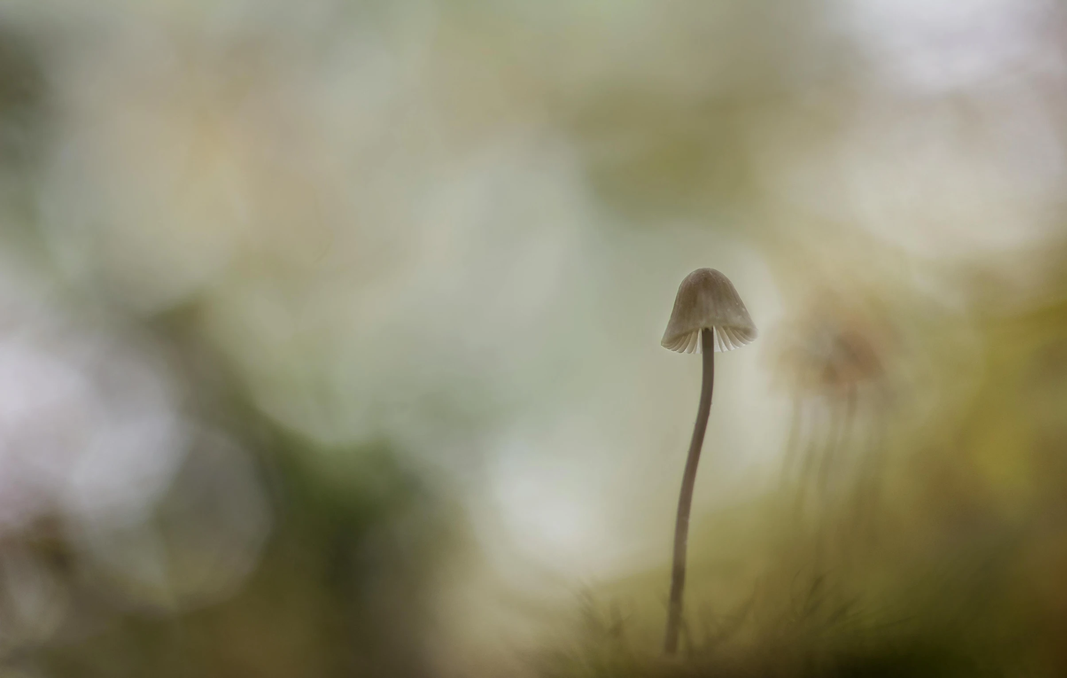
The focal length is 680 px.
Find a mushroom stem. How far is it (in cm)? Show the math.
Pixel: (686, 498)
Endpoints: (667, 651), (708, 328)
Size in pixels = √((708 - 667)² + (651 - 328)²) = 326 px
Physical size ≈ 3.7 cm
Depth = focal length × physical size / size in pixels = 680 × 3.7 / 326 = 7.7 cm
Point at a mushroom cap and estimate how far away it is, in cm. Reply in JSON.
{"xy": [708, 313], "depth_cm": 7.9}
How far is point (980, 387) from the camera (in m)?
0.096
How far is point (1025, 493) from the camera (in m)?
0.084
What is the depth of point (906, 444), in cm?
9.5
